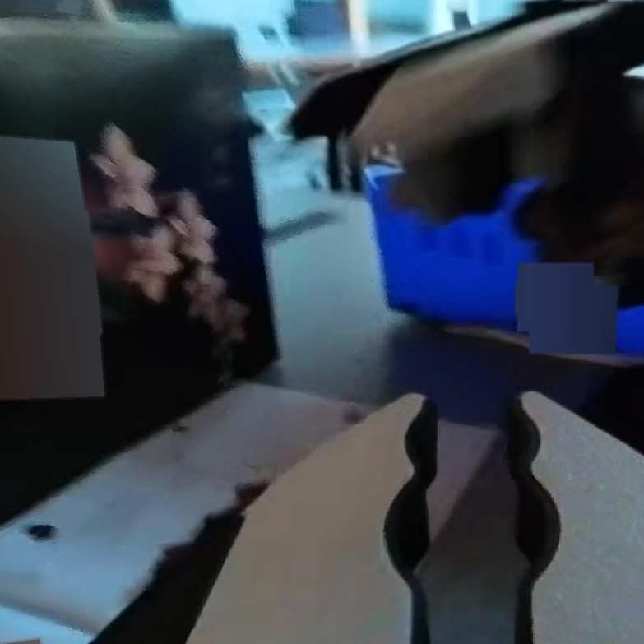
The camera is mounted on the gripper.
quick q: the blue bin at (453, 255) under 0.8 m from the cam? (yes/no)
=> yes
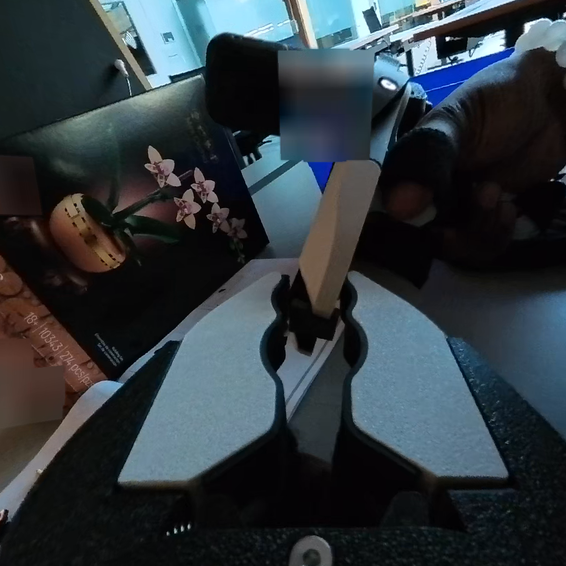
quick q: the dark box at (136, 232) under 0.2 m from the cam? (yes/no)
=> no
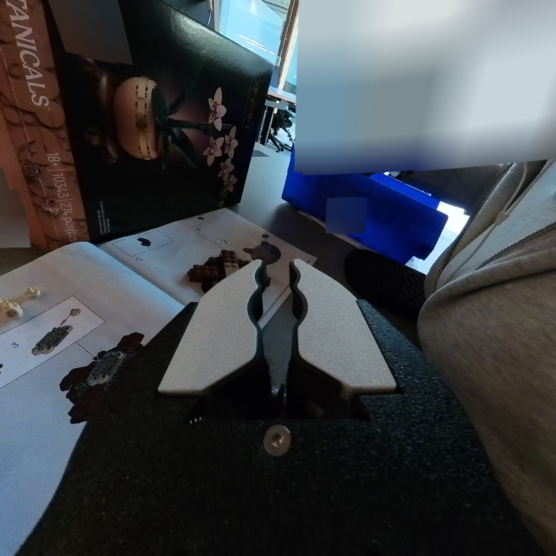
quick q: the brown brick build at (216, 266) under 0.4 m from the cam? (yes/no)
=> yes
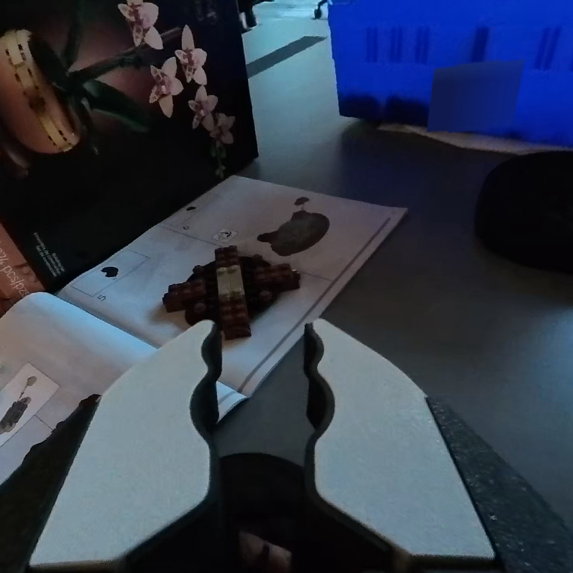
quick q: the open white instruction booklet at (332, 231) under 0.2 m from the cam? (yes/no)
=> no
